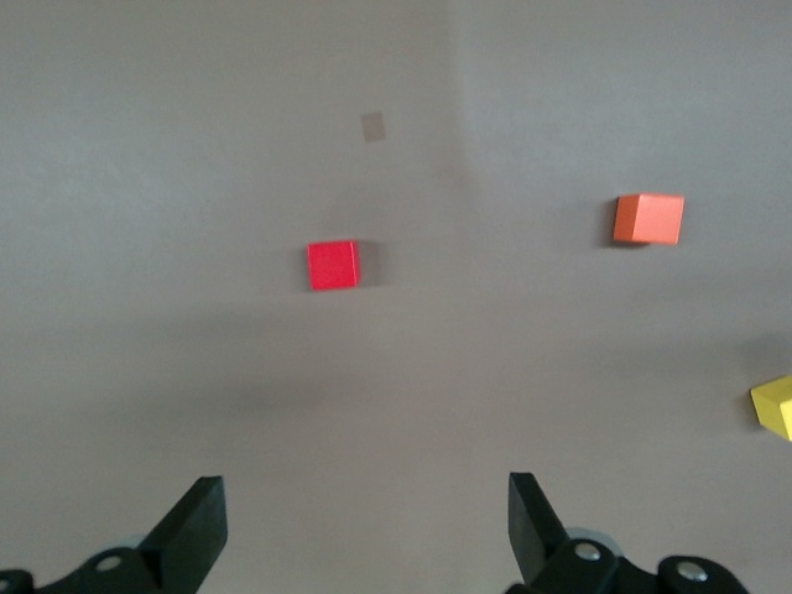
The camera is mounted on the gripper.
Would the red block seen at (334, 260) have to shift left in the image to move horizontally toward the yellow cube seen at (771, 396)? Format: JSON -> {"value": "no"}
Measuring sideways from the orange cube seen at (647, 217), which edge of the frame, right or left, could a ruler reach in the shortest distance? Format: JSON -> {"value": "right"}
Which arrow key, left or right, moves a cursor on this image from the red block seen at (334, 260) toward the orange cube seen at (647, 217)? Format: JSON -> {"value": "right"}
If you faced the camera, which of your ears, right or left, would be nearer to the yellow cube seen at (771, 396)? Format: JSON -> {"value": "left"}
